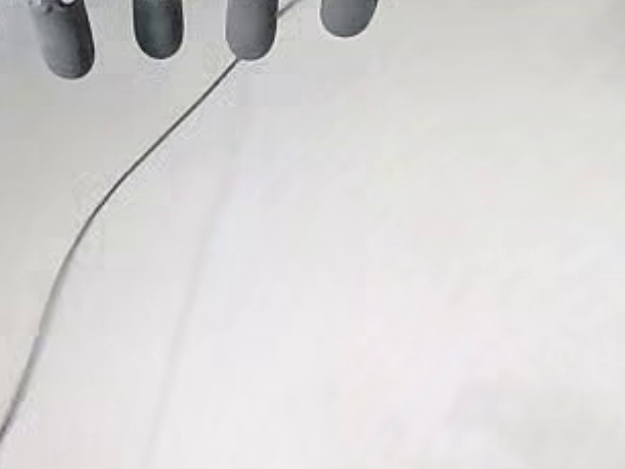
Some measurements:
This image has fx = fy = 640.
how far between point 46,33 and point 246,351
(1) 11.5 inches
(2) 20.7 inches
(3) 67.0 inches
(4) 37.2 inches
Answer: (2)
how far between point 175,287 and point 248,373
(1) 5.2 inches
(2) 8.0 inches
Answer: (1)
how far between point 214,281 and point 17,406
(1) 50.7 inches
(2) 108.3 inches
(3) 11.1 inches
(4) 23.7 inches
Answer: (3)
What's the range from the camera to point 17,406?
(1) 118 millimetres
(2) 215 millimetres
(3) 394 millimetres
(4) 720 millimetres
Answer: (4)
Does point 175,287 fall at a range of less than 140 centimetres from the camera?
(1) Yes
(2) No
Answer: (1)
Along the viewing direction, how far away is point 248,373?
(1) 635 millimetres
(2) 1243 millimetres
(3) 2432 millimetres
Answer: (1)
